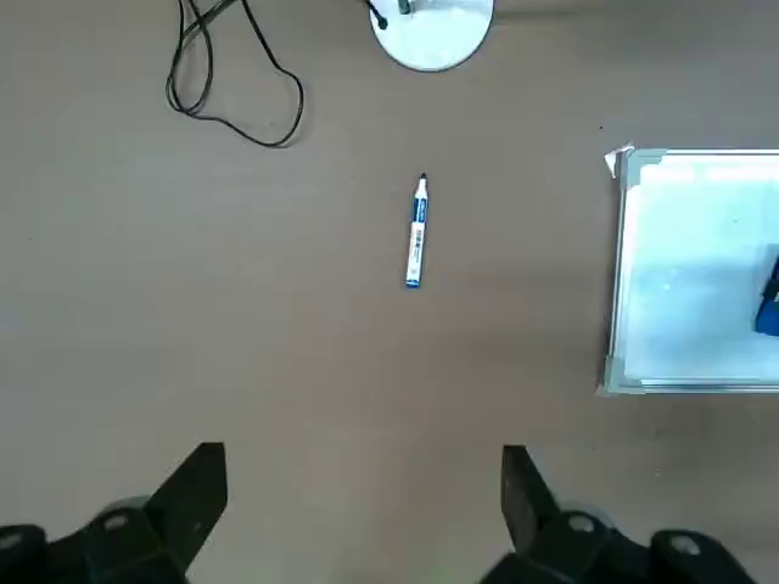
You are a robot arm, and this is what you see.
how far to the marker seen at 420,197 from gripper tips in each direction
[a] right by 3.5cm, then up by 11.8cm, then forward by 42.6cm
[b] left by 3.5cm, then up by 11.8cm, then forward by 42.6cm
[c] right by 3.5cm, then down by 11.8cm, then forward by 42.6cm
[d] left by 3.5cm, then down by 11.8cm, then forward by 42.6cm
a
